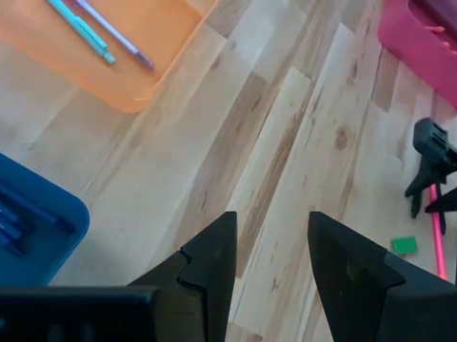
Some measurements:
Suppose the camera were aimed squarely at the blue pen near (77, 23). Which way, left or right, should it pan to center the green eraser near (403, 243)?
right
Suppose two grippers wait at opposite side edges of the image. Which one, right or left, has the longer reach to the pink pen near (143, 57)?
right
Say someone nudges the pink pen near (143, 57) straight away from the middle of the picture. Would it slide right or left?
left
